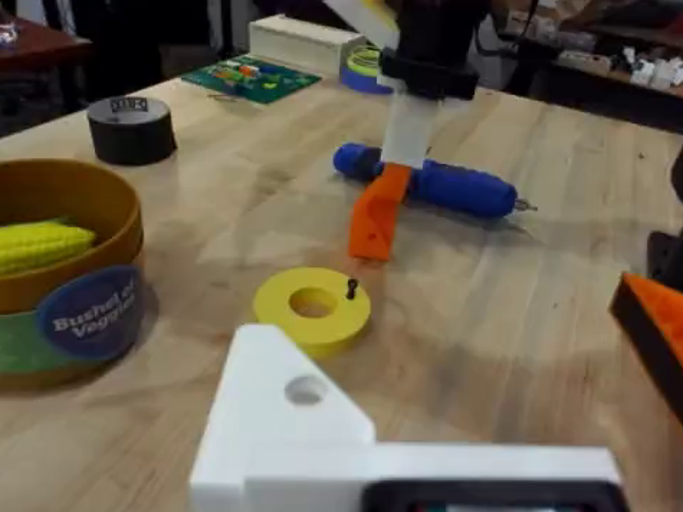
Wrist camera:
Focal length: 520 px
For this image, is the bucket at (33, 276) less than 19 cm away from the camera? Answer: No
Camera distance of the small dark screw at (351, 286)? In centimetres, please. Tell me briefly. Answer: Approximately 40.6 cm.
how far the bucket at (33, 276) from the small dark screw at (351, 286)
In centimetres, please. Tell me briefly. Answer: Somewhere around 20.9 cm.
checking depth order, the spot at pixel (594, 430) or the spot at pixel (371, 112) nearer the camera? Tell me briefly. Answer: The spot at pixel (594, 430) is closest.
